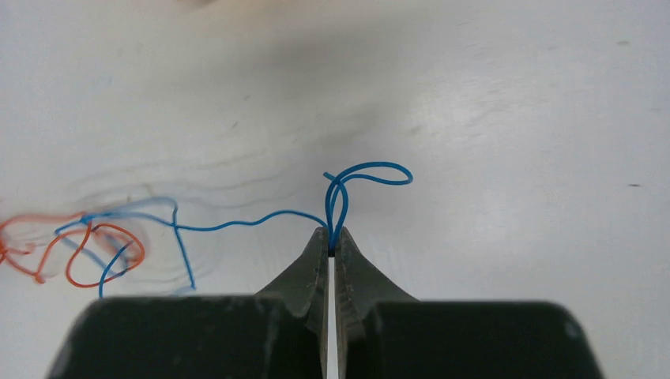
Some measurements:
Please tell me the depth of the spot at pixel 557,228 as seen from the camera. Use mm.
Around 185 mm
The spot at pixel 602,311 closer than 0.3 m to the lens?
Yes
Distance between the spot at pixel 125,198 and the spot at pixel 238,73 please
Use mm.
Around 109 mm
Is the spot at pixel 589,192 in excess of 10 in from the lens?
No
